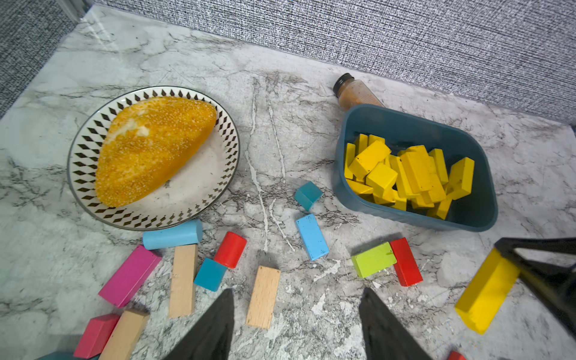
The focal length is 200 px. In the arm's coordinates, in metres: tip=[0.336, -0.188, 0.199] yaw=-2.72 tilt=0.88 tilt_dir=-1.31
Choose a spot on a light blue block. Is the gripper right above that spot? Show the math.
Light blue block: pixel (313, 238)
Where the gripper would land: (269, 282)
Gap right in the picture ≈ 0.059 m
Gap up in the picture ≈ 0.051 m
Picture right, in the arm's axes = (cos(yaw), sin(yaw)) = (cos(-2.72), sin(-2.72)) = (-0.912, -0.409)
Picture up, in the arm's axes = (-sin(yaw), cos(yaw)) = (0.409, -0.912)
Move = gap right · picture right + gap up · picture up = 0.059 · (-0.912, -0.409) + 0.051 · (0.409, -0.912) = (-0.033, -0.071) m
Target = tip + move = (0.336, -0.188) + (-0.033, -0.071) = (0.303, -0.259) m
Length of the move = √((-0.033)² + (-0.071)²) = 0.078 m
Lined up (within 0.02 m)? 0.078 ≥ 0.02, so no
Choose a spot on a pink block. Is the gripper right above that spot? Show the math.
Pink block: pixel (121, 288)
Where the gripper would land: (269, 282)
Gap right in the picture ≈ -0.167 m
Gap up in the picture ≈ -0.003 m
Picture right, in the arm's axes = (cos(yaw), sin(yaw)) = (cos(-2.72), sin(-2.72)) = (-0.912, -0.409)
Picture up, in the arm's axes = (-sin(yaw), cos(yaw)) = (0.409, -0.912)
Move = gap right · picture right + gap up · picture up = -0.167 · (-0.912, -0.409) + (-0.003) · (0.409, -0.912) = (0.151, 0.071) m
Target = tip + move = (0.336, -0.188) + (0.151, 0.071) = (0.487, -0.117) m
Length of the move = √(0.151² + 0.071²) = 0.167 m
Lined up (within 0.02 m)? 0.167 ≥ 0.02, so no
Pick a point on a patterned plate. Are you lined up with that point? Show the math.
Patterned plate: pixel (195, 188)
Where the gripper would land: (269, 282)
Gap right in the picture ≈ -0.108 m
Gap up in the picture ≈ 0.114 m
Picture right, in the arm's axes = (cos(yaw), sin(yaw)) = (cos(-2.72), sin(-2.72)) = (-0.912, -0.409)
Picture up, in the arm's axes = (-sin(yaw), cos(yaw)) = (0.409, -0.912)
Move = gap right · picture right + gap up · picture up = -0.108 · (-0.912, -0.409) + 0.114 · (0.409, -0.912) = (0.145, -0.060) m
Target = tip + move = (0.336, -0.188) + (0.145, -0.060) = (0.481, -0.248) m
Length of the move = √(0.145² + (-0.060)²) = 0.157 m
Lined up (within 0.02 m)? 0.157 ≥ 0.02, so no
